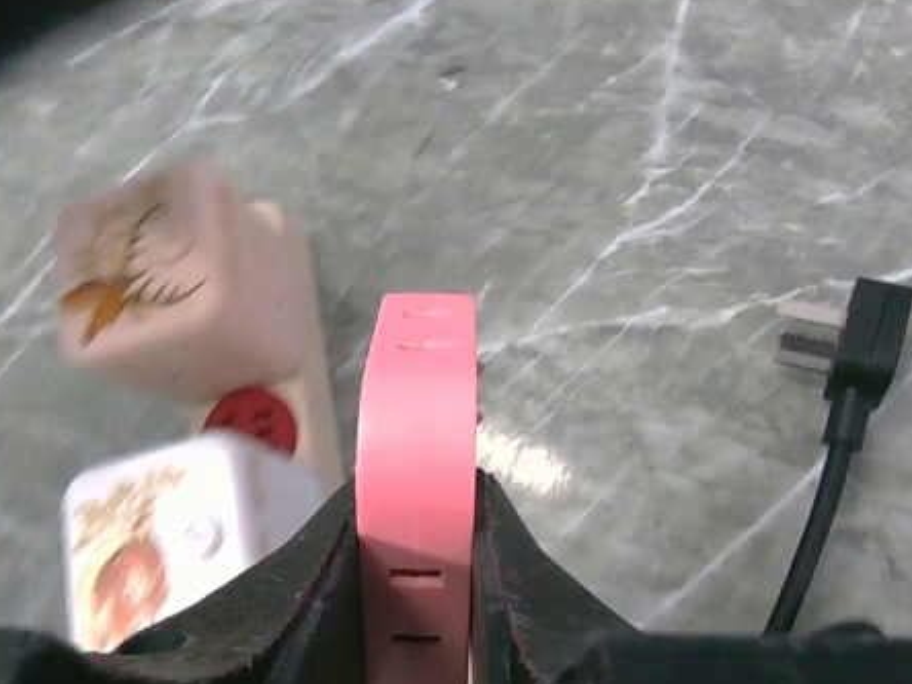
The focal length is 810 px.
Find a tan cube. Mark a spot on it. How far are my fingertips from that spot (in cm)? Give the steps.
Where the fingertips would meet: pixel (421, 496), depth ≈ 14.9 cm
Tan cube: pixel (181, 282), depth ≈ 23.3 cm
Ahead = object depth - fingertip depth = 23.3 - 14.9 = 8.4 cm
Right of the fingertips ≈ -7.2 cm
Down from the fingertips ≈ -5.1 cm
Total distance = √(ahead² + right² + down²) = √(8.4² + (-7.2)² + (-5.1)²) = 12.2 cm
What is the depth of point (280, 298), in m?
0.274
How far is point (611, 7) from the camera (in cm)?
33.1
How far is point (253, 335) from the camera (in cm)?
25.3
